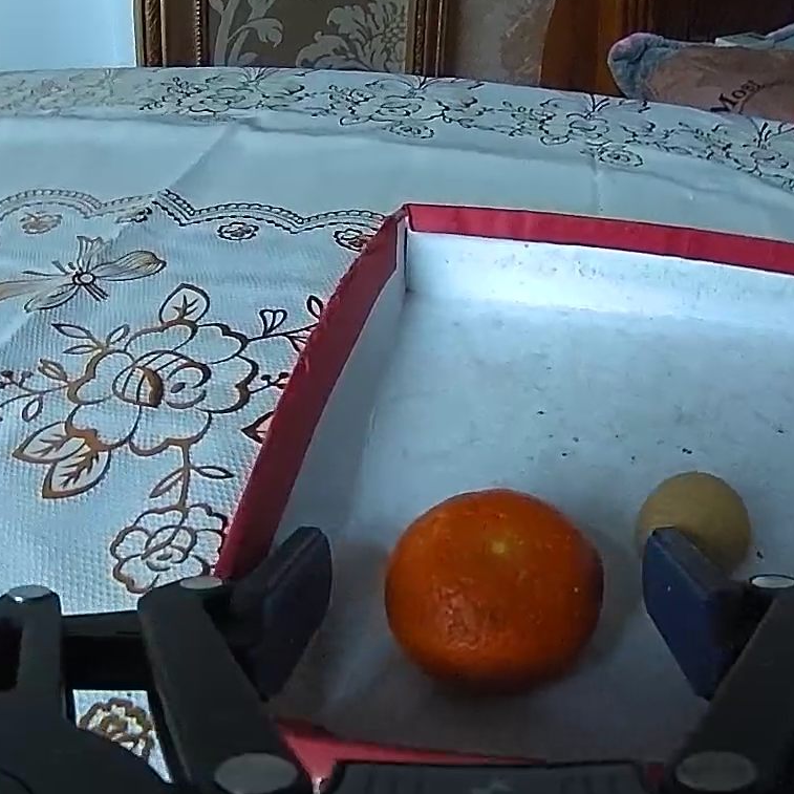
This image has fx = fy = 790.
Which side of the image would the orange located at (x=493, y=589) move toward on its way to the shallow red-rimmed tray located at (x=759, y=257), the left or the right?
right
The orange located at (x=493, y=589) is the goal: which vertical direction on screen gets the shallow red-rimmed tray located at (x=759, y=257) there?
down
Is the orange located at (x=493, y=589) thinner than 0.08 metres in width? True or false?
true
